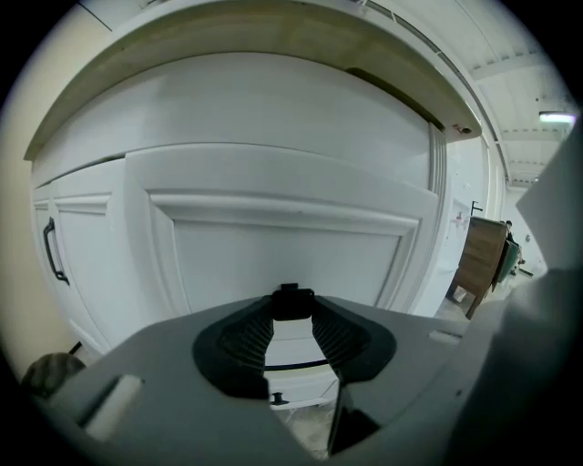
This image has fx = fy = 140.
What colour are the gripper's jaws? Black.
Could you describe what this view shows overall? A wide, rounded view looks closely at a piece of built-in furniture with panelled doors under an overhanging top. The gripper's two jaws reach in from the bottom of the picture. Off to the right, the room opens up, with a wooden piece of furniture and a lit ceiling light.
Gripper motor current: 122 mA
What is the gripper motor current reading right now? The gripper motor current is 122 mA.
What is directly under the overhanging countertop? The cabinet, with its panelled doors, is under the countertop.
Distance between the point at (x=294, y=109) and the white cabinet door located at (x=281, y=245) please
Answer in a sentence. I get 3.8 inches.
